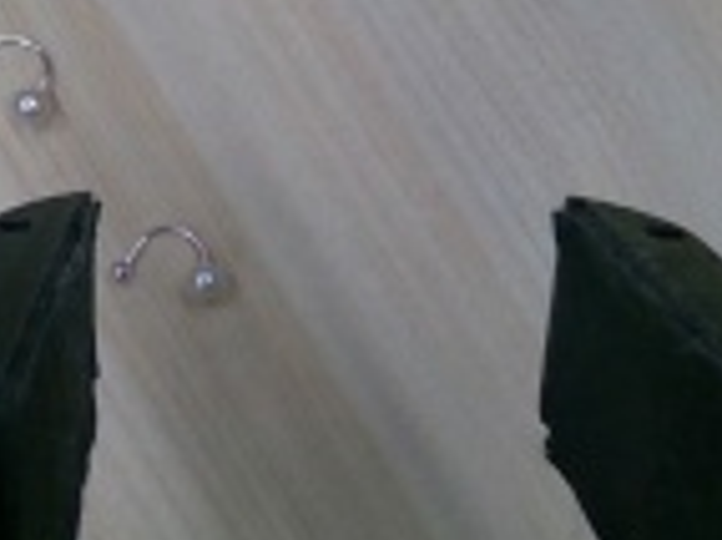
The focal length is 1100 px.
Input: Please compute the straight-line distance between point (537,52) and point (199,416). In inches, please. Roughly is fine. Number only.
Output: 3
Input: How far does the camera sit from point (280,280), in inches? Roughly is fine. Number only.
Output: 6
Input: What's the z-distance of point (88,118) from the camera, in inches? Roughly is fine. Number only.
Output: 6
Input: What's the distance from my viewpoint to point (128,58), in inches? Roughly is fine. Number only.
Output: 6
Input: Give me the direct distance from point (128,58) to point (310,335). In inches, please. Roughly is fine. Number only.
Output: 2
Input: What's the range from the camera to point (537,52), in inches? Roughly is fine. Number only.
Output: 6
